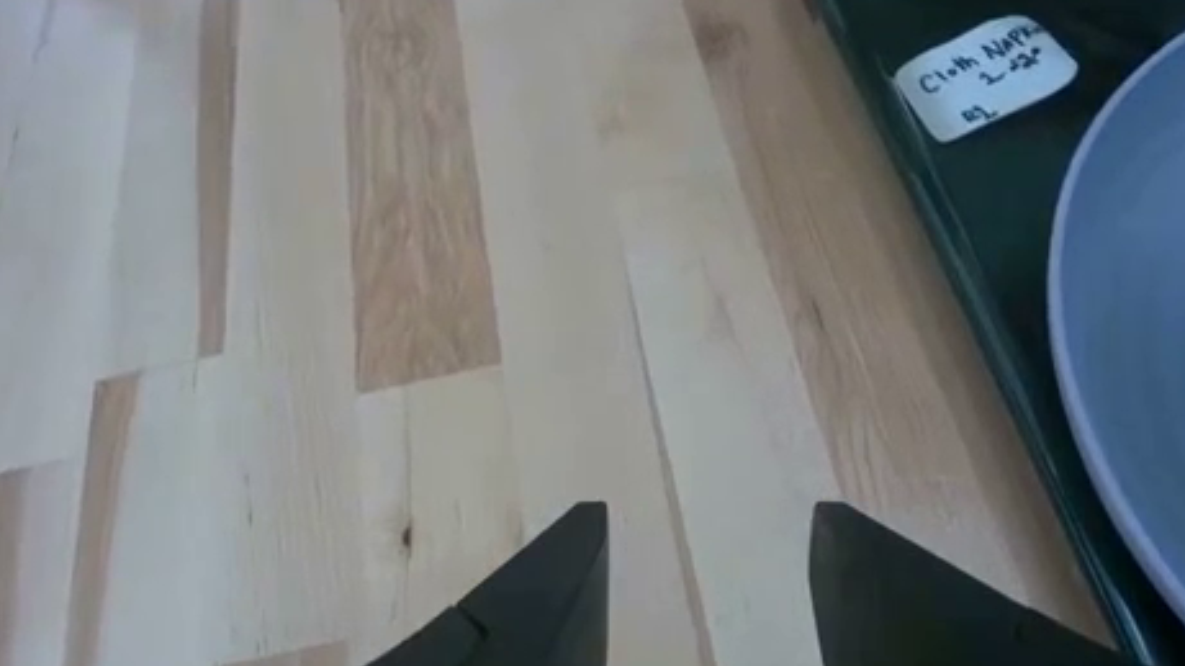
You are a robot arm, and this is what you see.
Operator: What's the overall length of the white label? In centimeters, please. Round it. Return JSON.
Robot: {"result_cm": 5}
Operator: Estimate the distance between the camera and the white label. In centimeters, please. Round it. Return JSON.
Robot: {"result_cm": 27}
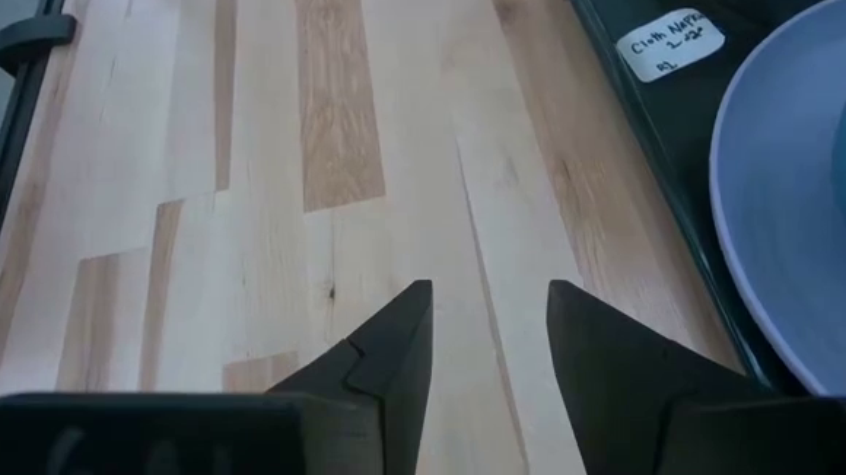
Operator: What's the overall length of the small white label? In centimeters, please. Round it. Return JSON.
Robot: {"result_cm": 5}
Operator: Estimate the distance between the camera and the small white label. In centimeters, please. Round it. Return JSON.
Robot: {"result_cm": 26}
